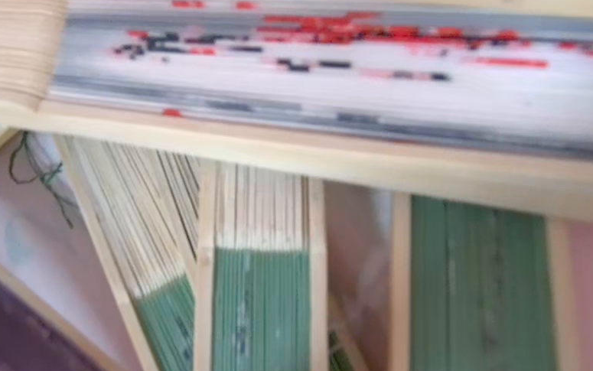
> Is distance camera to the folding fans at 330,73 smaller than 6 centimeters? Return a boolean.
False
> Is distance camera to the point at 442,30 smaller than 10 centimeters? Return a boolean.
True
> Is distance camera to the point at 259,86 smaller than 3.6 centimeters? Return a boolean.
False
